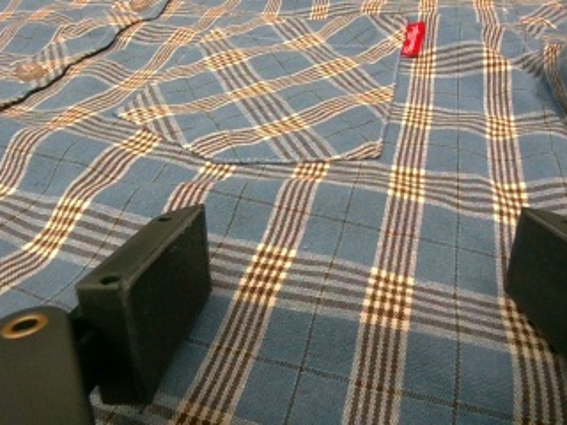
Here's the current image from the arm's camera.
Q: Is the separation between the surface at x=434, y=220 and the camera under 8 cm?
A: no
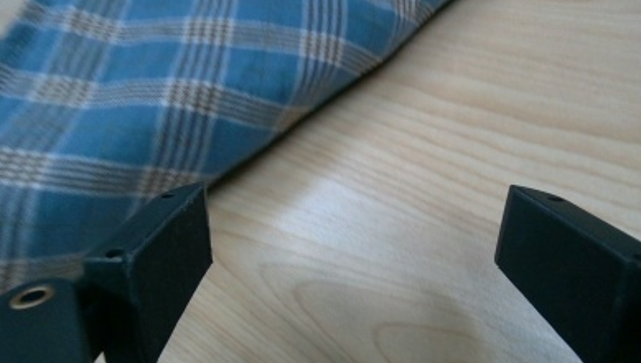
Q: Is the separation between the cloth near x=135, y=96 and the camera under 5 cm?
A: no
